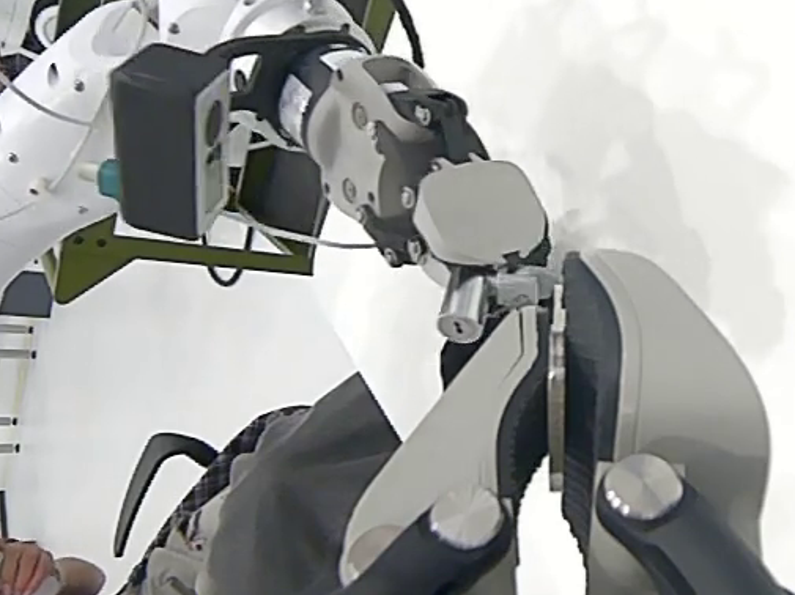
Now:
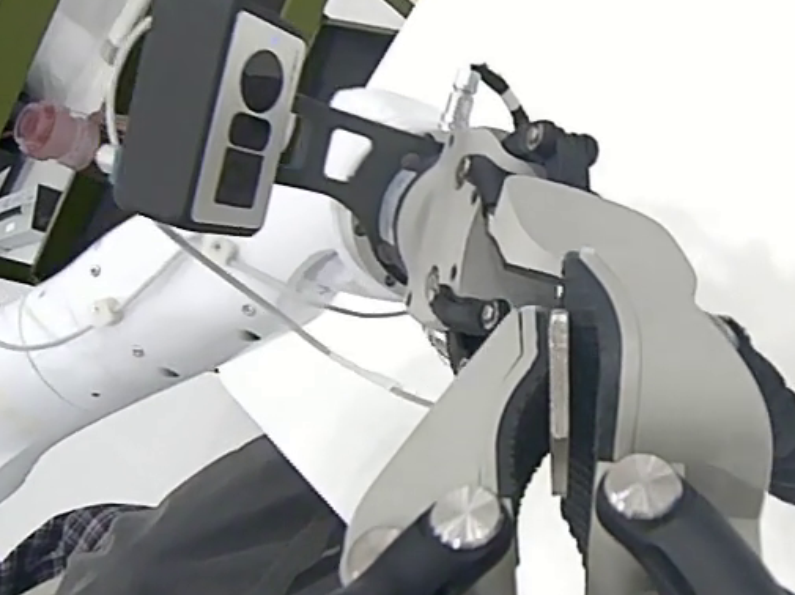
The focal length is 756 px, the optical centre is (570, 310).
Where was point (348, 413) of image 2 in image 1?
[403, 325]
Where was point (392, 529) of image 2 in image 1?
on the gripper
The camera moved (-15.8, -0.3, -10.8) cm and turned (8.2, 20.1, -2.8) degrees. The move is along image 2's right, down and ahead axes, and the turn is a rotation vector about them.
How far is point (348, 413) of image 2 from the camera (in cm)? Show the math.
Match in image 1: (403, 325)
Lens distortion: small
With the camera's turn undone = (403, 325) rotated by (-8.2, -20.1, 2.8) degrees = (78, 430)
Shift in x = 78 - 348 = -270 px
Pixels from centre = 78 - 570 = -492 px
Depth = (focal length × move right - pixels from centre × move ahead) / shift = (756 × (-15.8) - (-492) × (-10.8)) / (-270) = (-11944.8 - 5313.6) / (-270) = -17258.4 / (-270) = 63.9 cm
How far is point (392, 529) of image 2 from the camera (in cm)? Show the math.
Match in image 1: it moves with the camera, so can't triangulate
Estimated depth ≈ 8.6 cm
